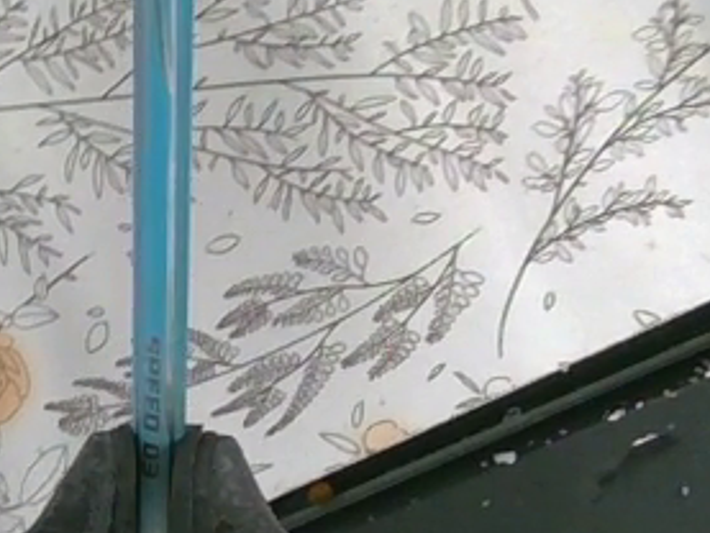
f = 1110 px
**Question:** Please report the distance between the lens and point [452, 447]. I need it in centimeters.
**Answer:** 26.7 cm, roughly.

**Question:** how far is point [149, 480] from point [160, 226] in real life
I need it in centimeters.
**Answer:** roughly 3.0 cm

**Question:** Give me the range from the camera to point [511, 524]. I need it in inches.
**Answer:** Looks like 10.6 in.

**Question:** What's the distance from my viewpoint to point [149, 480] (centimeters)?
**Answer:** Close to 12.3 cm.

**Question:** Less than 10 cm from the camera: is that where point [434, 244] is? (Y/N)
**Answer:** N.

